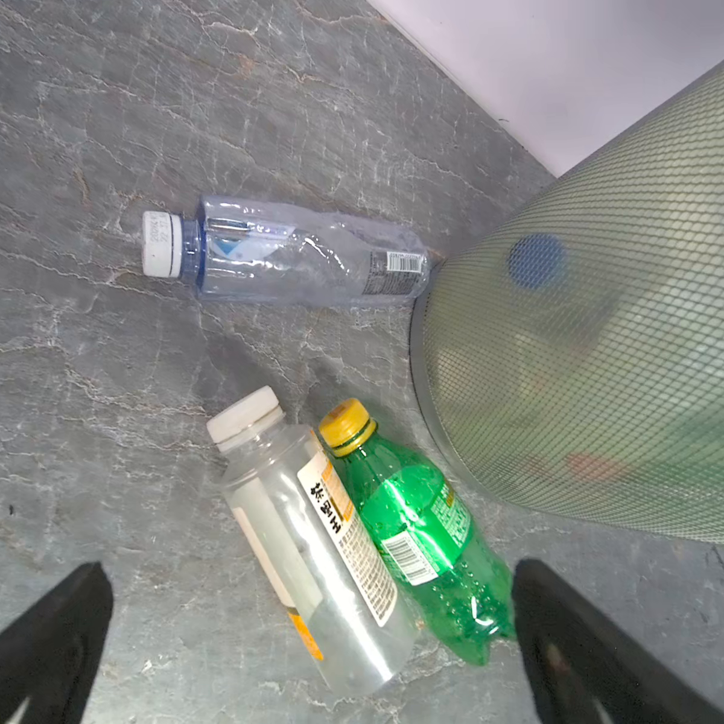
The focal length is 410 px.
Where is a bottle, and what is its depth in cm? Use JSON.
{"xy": [353, 616], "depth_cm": 19.9}
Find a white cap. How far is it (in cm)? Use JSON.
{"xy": [160, 224], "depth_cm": 21.1}
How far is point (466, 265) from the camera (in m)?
0.287
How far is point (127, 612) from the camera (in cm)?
20.8
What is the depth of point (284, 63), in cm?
32.5
